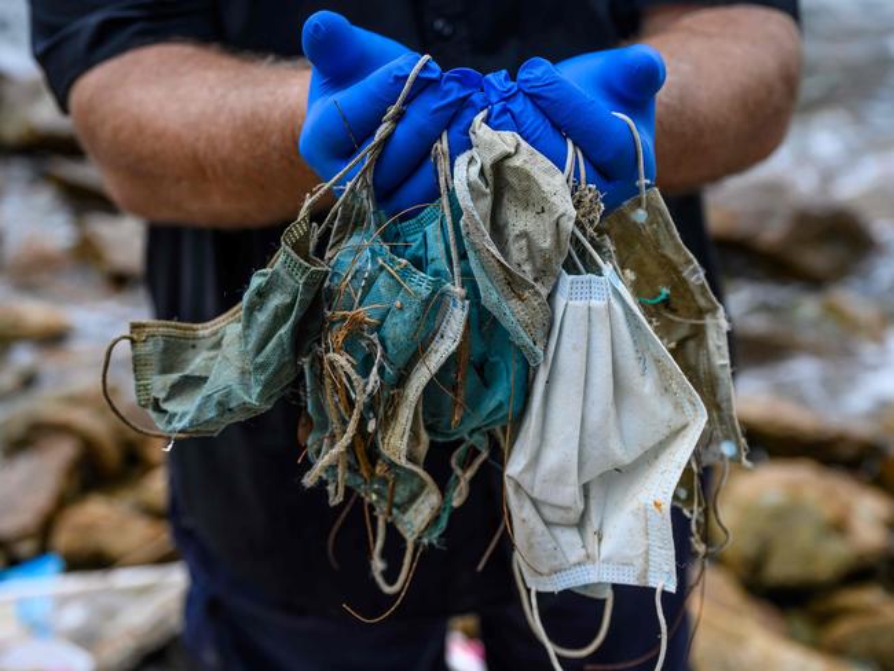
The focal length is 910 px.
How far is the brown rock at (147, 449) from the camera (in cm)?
377.9
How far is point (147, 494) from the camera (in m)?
3.473
